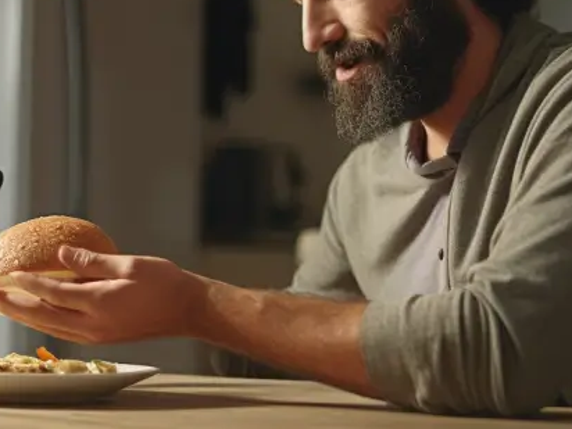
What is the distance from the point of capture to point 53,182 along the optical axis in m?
4.04

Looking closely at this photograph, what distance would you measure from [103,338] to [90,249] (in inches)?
6.7

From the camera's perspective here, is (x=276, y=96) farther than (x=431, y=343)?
Yes

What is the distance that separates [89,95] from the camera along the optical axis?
4192 millimetres

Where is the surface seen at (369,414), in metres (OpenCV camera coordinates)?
(0.08, 0.19, 1.39)

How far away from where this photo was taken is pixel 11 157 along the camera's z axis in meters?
3.92

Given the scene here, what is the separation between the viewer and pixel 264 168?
556 centimetres

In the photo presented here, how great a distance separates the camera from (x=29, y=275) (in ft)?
4.58

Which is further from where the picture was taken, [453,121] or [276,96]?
[276,96]

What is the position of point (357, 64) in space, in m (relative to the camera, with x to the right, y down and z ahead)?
(0.09, -0.19, 1.85)

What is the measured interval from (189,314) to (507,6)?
0.75 meters

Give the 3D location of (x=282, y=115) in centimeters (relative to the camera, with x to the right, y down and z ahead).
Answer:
(-1, -40, 591)

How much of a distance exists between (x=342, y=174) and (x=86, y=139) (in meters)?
2.09

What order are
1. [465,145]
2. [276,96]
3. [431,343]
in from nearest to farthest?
[431,343] → [465,145] → [276,96]

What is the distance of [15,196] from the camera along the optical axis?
3913mm

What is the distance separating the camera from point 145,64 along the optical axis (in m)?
4.49

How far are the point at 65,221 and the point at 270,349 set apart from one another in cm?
28

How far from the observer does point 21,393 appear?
4.60ft

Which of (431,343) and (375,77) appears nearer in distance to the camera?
(431,343)

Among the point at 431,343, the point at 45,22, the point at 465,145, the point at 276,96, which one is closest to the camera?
the point at 431,343

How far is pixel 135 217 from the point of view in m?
4.42

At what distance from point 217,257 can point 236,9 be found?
3.21 feet

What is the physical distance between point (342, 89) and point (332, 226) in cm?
31
